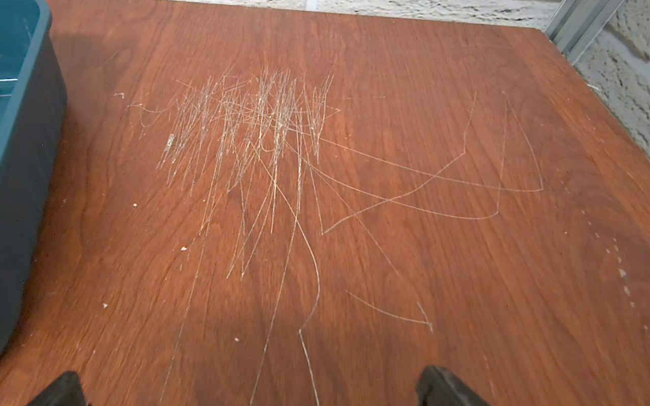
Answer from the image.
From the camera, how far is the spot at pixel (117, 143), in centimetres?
I'd estimate 20.6 centimetres.
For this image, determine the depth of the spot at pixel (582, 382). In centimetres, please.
It's roughly 18.4 centimetres from the lens.
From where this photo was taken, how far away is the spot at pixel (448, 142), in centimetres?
About 26.7 centimetres from the camera.
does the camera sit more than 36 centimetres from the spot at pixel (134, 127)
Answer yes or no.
no
